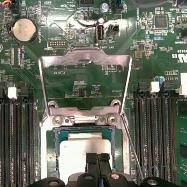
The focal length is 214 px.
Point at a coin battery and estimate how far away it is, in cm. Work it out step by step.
Location: (23, 29)
Edge pixels: (15, 21), (34, 40)
Apparent span = sqrt((34 - 15)^2 + (40 - 21)^2) = 27 px
Real span ≈ 2.3 cm
Depth = focal length * real span / apparent span = 214 * 2.3 / 27 = 18.2 cm
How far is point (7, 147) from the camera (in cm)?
17.7
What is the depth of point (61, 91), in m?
0.185
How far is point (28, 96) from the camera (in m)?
0.171
